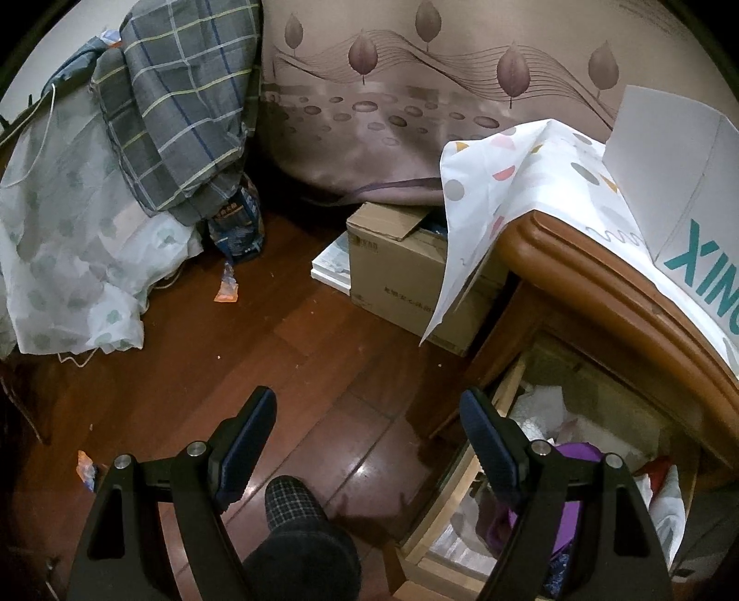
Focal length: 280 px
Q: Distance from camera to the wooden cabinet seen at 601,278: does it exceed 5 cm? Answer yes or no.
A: yes
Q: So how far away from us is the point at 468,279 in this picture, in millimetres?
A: The camera is 223 mm from the point at 468,279.
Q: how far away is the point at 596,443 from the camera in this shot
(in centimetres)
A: Estimated at 24.7 cm.
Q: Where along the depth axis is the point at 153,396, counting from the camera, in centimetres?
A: 53.4 cm from the camera.
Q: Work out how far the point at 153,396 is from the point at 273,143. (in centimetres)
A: Around 74.0 cm.
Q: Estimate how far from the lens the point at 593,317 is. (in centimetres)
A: 11.3 cm or so.
